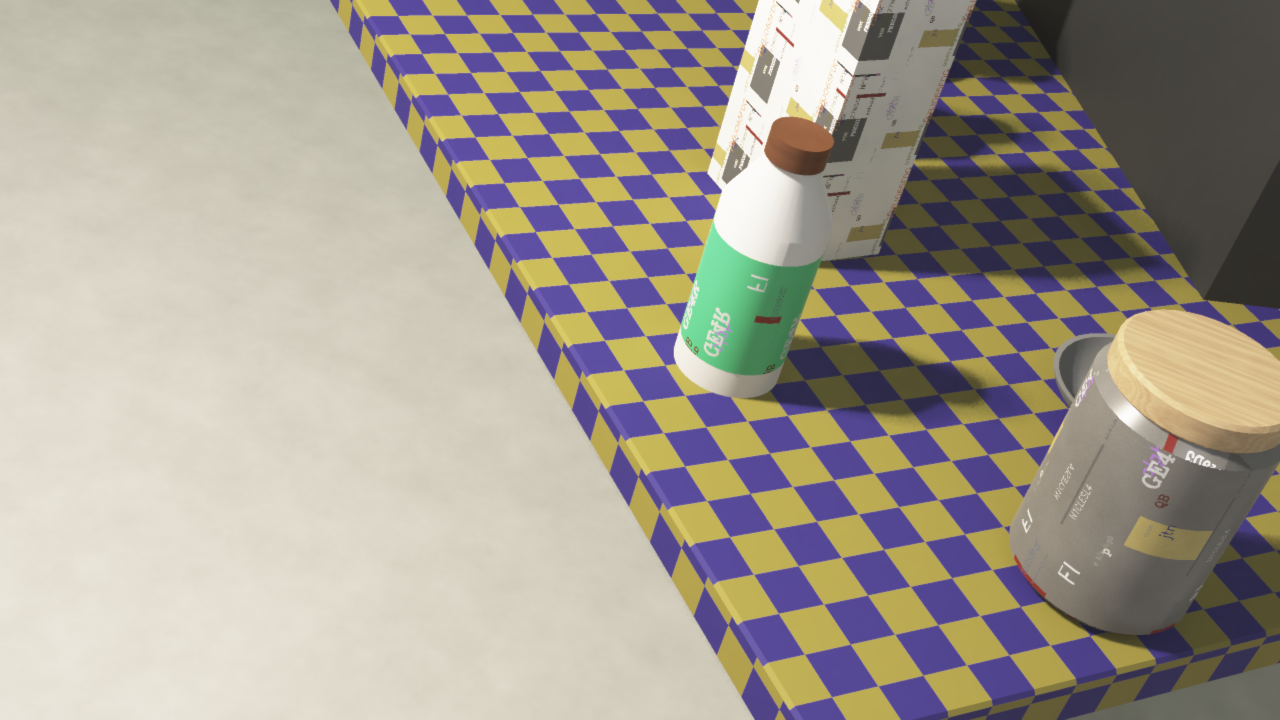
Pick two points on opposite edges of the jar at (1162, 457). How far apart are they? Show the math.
Real span ≈ 14.7 cm
Edges: (1080, 621), (1229, 327)
Span in the image = sqrt((1229 - 1080)^2 + (621 - 327)^2) = 330 px
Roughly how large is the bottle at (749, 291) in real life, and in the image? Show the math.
Real span ≈ 14.5 cm
Edges: (716, 393), (807, 120)
Span in the image = sqrt((807 - 716)^2 + (393 - 120)^2) = 288 px
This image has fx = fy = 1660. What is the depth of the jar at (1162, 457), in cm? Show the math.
Distance = focal length * real span / span in the image = 1660 * 14.7 / 330 = 73.9 cm
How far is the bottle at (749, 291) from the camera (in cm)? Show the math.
Distance = focal length * real span / span in the image = 1660 * 14.5 / 288 = 83.6 cm
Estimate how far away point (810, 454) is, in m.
0.81
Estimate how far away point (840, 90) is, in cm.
87.1
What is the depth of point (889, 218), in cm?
95.0
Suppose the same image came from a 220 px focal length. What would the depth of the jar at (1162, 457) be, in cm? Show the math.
Distance = focal length * real span / span in the image = 220 * 14.7 / 330 = 9.8 cm
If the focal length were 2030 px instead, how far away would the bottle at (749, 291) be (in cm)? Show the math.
Distance = focal length * real span / span in the image = 2030 * 14.5 / 288 = 102.2 cm
